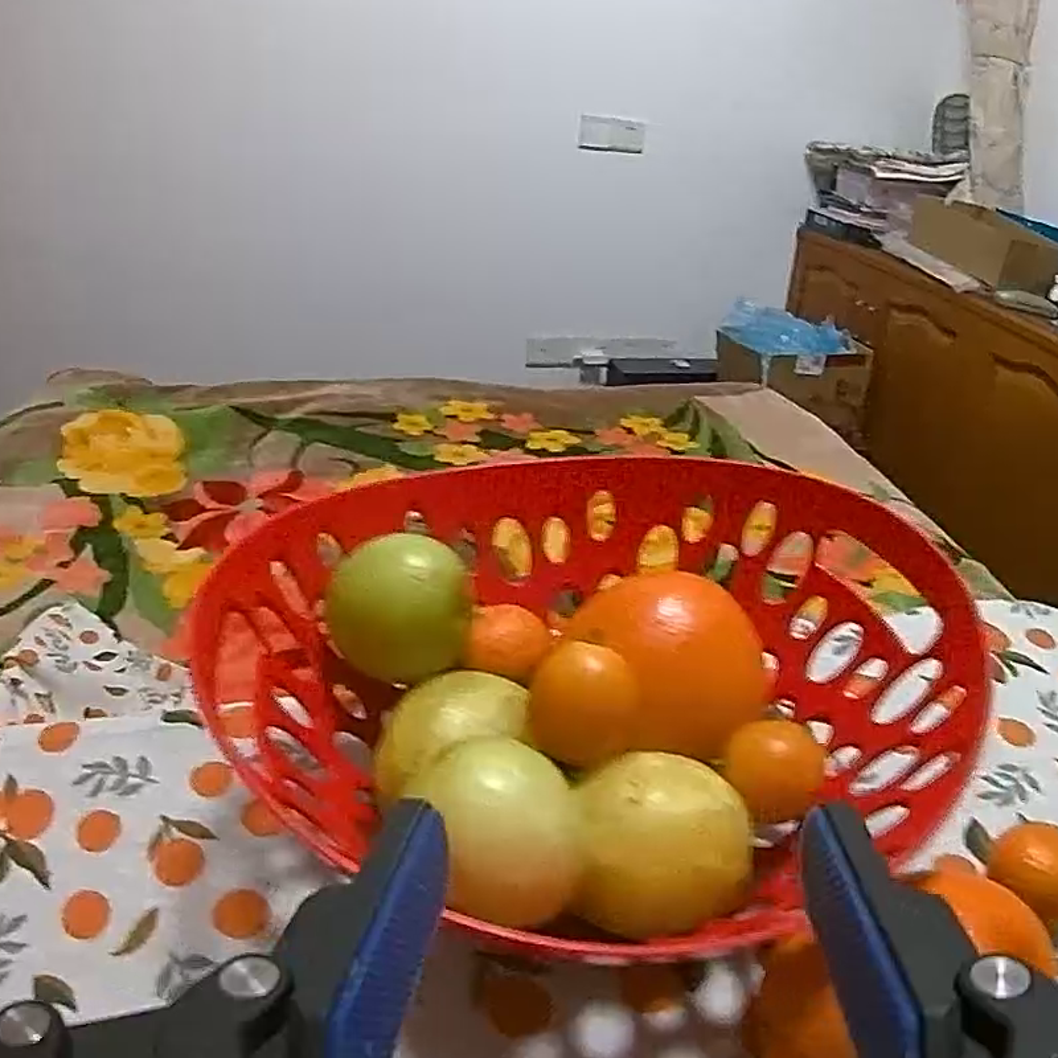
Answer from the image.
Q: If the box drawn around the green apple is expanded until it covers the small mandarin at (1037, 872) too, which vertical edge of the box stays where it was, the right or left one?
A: left
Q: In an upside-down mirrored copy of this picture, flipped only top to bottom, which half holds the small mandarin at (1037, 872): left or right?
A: right
